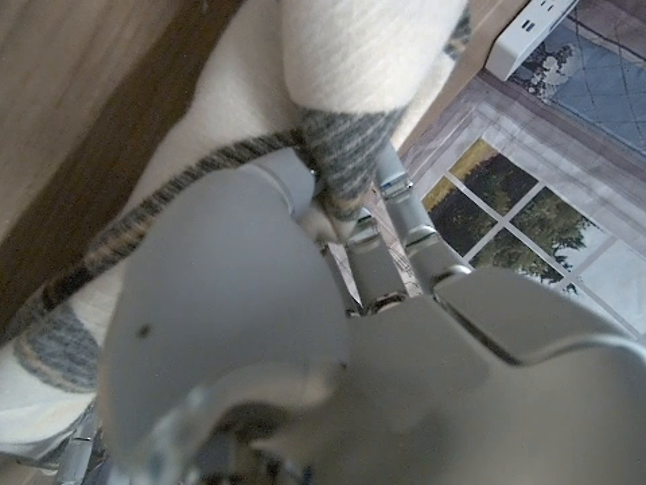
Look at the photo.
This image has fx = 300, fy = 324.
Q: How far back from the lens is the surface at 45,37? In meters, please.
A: 0.105
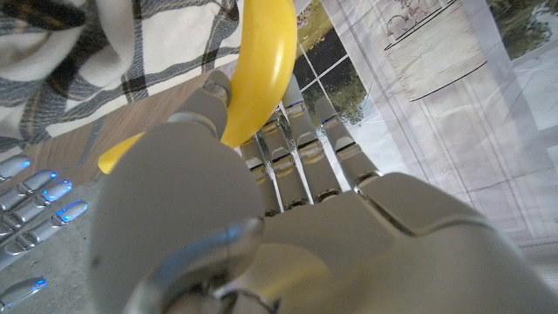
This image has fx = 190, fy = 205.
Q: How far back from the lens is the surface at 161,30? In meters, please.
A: 0.282
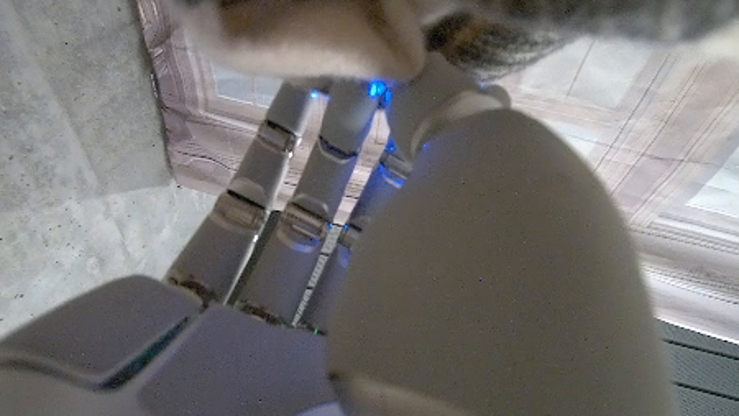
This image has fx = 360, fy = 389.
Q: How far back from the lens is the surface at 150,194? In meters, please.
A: 0.881
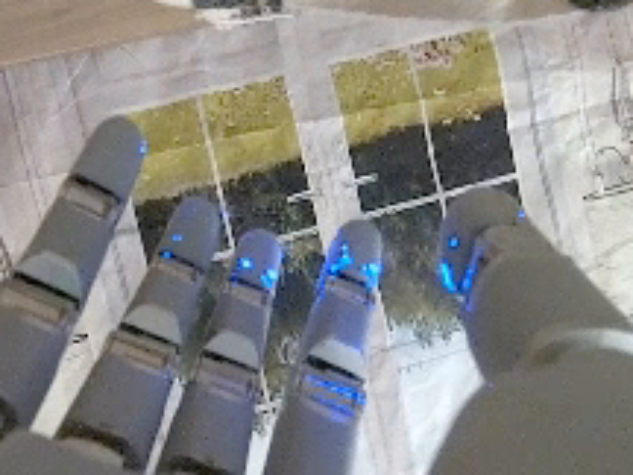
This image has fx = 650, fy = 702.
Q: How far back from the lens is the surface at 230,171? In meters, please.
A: 0.576
